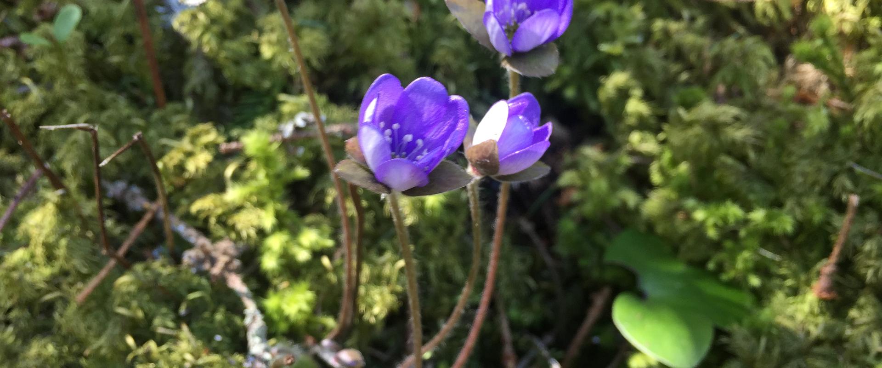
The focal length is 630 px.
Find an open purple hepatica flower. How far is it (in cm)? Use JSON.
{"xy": [407, 138], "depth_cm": 11.6}
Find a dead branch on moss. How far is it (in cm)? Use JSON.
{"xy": [834, 256], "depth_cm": 16.1}
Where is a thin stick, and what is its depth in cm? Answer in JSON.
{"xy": [98, 187], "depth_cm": 13.8}
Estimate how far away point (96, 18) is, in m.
0.184
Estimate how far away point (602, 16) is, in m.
0.211
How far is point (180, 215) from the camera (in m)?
0.170
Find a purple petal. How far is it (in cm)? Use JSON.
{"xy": [400, 175], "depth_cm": 10.5}
